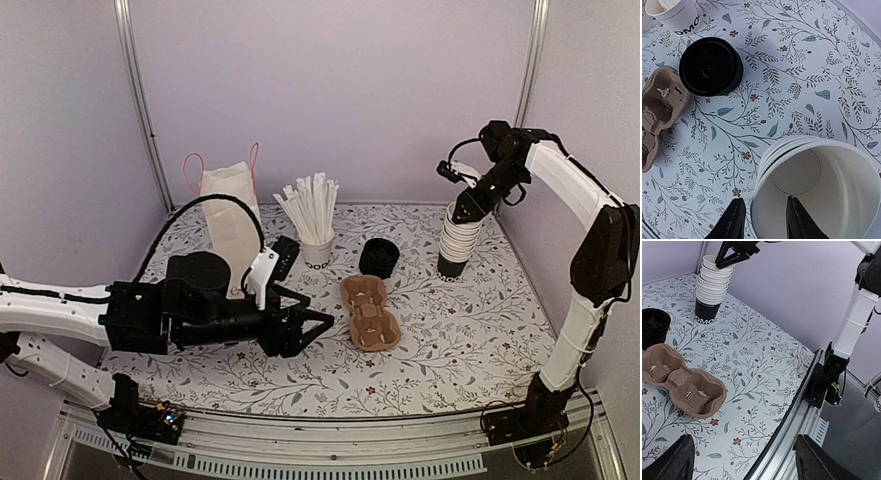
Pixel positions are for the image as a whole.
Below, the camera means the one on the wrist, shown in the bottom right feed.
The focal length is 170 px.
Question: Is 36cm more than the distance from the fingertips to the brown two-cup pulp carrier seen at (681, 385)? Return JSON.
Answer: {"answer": true}

